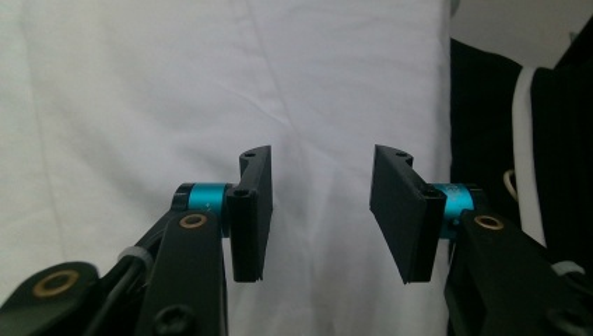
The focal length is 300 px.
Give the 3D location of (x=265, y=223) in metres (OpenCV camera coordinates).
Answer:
(-0.009, 0.016, 0.091)

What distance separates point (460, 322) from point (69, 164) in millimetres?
165

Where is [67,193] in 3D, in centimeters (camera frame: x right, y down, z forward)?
(-10.1, 1.1, 13.3)

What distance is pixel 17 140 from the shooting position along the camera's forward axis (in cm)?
14.6

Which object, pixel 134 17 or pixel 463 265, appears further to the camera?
pixel 134 17

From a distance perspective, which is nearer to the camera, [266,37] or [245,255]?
[245,255]

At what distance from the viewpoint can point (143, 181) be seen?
138mm

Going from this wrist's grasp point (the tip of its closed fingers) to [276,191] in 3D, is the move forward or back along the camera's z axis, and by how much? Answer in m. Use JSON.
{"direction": "forward", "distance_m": 0.025}

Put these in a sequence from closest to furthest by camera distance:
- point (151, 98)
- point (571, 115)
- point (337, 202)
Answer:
point (337, 202) < point (151, 98) < point (571, 115)

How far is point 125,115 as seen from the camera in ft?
0.511

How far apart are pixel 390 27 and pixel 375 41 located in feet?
0.063

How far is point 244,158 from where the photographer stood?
0.100m

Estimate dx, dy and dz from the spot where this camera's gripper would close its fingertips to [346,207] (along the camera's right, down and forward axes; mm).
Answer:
(13, 10, 22)

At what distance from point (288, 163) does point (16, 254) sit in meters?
0.117

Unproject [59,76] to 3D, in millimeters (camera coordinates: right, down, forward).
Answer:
(-132, -51, 167)

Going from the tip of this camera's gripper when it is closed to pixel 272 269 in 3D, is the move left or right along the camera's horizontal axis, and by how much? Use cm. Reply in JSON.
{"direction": "left", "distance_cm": 1.9}

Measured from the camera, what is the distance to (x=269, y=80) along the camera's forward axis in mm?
173

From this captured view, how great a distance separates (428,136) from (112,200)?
0.155 metres

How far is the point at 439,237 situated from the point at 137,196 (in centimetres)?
12.1

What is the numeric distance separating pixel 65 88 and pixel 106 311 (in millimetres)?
157

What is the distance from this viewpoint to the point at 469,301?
0.070 m

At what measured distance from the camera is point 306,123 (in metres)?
0.158

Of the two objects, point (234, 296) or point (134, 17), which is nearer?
point (234, 296)

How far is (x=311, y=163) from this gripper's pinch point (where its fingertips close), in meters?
0.034

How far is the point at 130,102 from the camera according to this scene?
0.160 m

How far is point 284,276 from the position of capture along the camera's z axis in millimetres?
120

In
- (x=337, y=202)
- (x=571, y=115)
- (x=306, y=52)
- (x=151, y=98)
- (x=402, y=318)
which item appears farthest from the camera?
(x=571, y=115)
